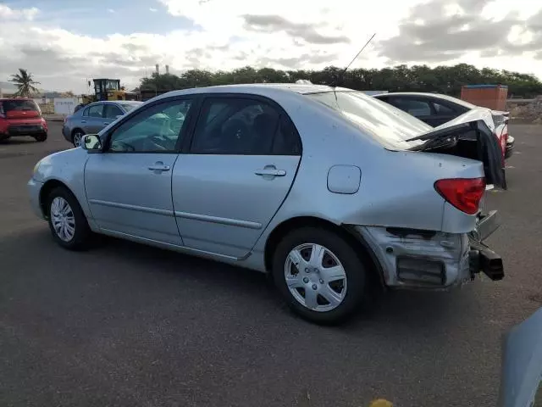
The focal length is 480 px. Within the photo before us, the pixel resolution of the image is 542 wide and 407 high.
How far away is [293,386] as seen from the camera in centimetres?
270

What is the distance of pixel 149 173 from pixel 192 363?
5.90ft

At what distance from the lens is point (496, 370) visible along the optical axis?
2.80m

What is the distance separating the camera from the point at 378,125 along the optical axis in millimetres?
3576

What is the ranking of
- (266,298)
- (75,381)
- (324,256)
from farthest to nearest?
(266,298) > (324,256) > (75,381)

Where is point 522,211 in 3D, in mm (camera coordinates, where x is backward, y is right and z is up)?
(-6473, 3381, -108)

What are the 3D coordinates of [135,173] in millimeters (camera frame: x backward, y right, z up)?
(-4234, -1193, 264)

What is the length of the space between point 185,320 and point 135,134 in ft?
6.18

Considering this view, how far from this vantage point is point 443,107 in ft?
30.3

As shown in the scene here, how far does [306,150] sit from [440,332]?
153 centimetres

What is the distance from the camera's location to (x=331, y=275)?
10.7ft

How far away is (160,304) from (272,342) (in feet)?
3.43

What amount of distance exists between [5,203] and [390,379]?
681cm

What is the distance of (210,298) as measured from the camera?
386 cm

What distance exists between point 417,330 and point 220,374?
1.39 metres

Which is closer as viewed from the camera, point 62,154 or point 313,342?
point 313,342

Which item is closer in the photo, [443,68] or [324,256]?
[324,256]

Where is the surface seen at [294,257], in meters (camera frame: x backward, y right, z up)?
(-3.39, 0.16, -0.38)

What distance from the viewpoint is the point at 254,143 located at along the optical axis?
3605 millimetres

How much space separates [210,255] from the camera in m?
3.92

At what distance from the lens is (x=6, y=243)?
533cm

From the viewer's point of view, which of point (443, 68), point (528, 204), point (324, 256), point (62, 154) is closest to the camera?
point (324, 256)
